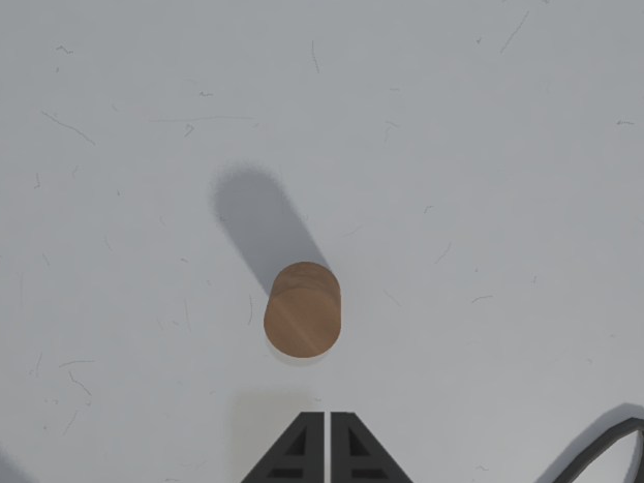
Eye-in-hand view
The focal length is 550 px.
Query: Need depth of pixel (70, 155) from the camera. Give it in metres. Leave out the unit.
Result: 0.226
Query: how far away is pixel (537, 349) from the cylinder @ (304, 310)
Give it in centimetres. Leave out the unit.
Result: 11.1
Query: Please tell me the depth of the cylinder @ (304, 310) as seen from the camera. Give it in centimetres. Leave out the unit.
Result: 21.5
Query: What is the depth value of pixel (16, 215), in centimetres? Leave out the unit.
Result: 23.5
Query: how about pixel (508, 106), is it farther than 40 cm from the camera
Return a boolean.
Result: false
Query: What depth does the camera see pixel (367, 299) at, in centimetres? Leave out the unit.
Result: 24.3
